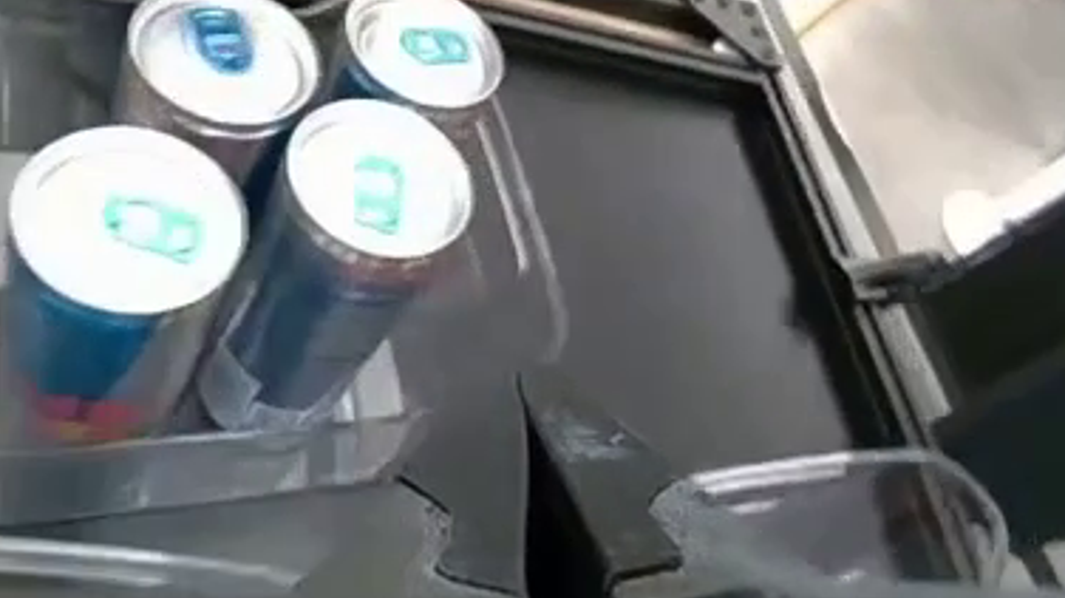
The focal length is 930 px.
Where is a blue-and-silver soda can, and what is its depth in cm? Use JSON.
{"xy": [126, 205], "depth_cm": 21.5}
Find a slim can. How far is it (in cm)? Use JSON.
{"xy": [219, 52], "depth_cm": 25.1}
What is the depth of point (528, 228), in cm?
30.8
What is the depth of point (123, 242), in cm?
21.0
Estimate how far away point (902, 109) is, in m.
2.411
